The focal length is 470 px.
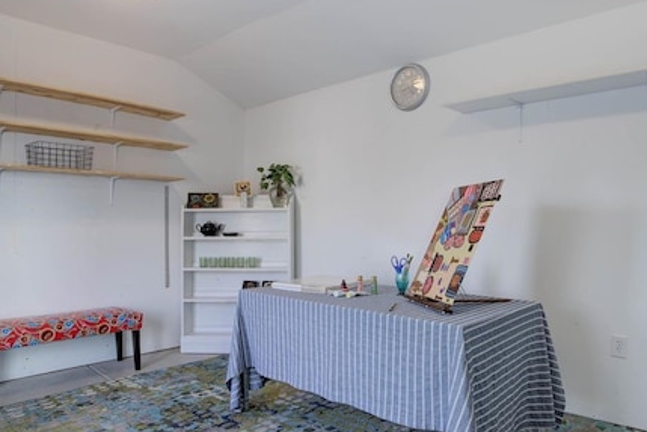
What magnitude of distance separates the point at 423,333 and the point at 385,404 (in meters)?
0.41

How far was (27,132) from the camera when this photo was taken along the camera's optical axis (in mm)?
3583

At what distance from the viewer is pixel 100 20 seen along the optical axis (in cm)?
371

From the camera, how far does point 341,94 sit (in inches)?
161

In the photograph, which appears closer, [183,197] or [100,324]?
[100,324]

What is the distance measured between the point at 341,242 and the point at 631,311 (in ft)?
7.38

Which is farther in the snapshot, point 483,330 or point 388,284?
point 388,284

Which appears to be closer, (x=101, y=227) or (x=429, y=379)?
(x=429, y=379)

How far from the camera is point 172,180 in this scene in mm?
4346

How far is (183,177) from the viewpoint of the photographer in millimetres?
4488

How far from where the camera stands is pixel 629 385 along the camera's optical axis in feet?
8.08

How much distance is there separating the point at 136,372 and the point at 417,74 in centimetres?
312

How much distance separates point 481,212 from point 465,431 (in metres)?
0.94

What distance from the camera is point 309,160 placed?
4.38m

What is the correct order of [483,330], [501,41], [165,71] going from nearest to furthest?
1. [483,330]
2. [501,41]
3. [165,71]

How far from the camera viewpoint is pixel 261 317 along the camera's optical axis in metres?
2.73

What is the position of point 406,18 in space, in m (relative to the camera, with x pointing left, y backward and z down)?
(-0.56, -3.12, -1.31)

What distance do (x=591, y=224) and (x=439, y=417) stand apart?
156 cm

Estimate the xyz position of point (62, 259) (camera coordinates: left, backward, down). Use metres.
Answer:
(2.04, -3.88, 0.34)

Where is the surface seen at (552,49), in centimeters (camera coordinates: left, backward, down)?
(-142, -280, -103)

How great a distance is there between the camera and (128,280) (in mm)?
4227

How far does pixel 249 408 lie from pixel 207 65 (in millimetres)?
3085

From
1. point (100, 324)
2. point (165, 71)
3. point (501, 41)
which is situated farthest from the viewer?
point (165, 71)
